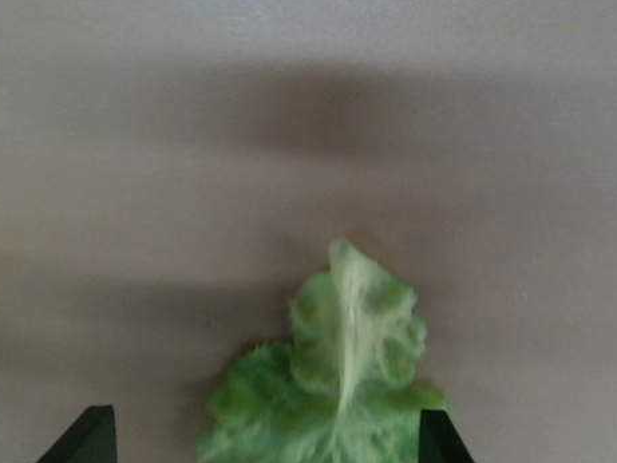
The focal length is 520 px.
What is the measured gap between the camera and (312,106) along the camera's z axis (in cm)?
20.6

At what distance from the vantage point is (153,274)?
0.765 feet

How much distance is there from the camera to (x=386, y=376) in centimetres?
23.3

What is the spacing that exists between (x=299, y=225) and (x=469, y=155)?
0.251ft

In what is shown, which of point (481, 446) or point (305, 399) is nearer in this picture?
point (305, 399)

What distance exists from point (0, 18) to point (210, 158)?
0.094 meters

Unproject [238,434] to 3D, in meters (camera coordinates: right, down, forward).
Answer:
(-0.033, 0.097, 0.246)

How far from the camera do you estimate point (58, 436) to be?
266 millimetres

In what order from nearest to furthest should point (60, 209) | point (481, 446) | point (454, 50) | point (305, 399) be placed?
point (454, 50) → point (60, 209) → point (305, 399) → point (481, 446)

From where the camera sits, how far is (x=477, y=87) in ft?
0.667

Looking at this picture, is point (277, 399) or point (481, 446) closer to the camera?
point (277, 399)

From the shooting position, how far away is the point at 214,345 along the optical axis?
247 mm

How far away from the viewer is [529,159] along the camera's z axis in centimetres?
21.3

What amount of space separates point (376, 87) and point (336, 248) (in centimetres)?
6.8

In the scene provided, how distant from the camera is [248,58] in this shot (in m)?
0.200

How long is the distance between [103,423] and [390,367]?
0.430 feet

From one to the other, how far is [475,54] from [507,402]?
168 millimetres

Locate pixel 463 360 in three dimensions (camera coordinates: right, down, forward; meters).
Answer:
(0.075, 0.062, 0.249)

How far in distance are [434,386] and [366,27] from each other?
0.169 meters

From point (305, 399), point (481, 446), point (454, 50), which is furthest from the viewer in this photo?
point (481, 446)

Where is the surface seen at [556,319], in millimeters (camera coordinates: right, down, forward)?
(115, 41, 240)

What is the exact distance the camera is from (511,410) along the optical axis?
0.259m

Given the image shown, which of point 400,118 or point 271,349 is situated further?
point 271,349
